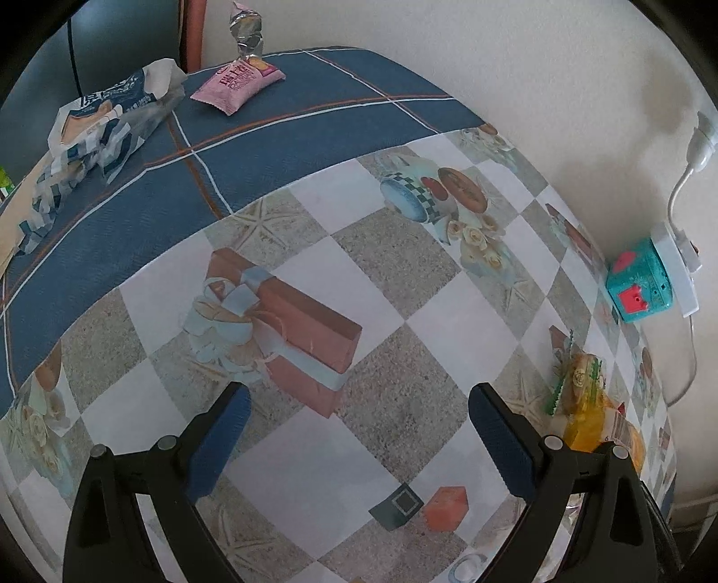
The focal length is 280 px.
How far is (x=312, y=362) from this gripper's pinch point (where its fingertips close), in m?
0.024

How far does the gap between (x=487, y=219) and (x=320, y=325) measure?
0.170 m

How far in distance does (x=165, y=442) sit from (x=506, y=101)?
0.472 meters

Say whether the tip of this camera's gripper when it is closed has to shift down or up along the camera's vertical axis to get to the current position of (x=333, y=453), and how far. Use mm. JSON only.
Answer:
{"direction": "down", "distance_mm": 35}

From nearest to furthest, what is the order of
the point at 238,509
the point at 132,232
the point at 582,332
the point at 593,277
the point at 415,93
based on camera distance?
the point at 238,509
the point at 132,232
the point at 582,332
the point at 593,277
the point at 415,93

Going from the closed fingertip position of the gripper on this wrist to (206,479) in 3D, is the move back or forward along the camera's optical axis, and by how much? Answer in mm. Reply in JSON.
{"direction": "back", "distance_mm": 68}

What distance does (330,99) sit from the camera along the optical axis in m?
0.224

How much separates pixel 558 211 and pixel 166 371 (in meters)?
0.409

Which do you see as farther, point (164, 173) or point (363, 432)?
point (164, 173)

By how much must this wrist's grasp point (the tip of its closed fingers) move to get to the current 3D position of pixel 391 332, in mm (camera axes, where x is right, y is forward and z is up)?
(19, 18, 22)

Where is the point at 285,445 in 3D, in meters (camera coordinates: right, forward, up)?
(-0.034, 0.114, -0.064)

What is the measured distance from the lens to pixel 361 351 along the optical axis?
141mm

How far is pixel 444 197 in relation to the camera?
202 millimetres

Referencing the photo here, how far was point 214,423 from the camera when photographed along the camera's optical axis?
0.250ft

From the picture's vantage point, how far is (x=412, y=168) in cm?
20.6

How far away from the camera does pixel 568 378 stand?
0.161m

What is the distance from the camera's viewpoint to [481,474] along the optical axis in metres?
0.131

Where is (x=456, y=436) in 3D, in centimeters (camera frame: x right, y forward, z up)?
(5.5, 13.6, -7.2)

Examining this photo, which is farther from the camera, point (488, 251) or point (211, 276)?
point (488, 251)

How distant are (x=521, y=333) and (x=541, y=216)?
0.536 ft

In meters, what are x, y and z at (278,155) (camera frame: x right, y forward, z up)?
(-0.059, 0.176, 0.113)

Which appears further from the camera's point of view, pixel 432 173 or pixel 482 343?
pixel 432 173

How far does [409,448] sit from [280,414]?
0.223 feet

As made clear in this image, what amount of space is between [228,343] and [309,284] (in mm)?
53

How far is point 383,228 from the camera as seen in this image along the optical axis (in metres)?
0.173

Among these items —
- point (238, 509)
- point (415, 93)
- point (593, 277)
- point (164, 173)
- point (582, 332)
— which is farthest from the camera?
point (415, 93)

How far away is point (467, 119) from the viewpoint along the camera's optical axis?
0.932ft
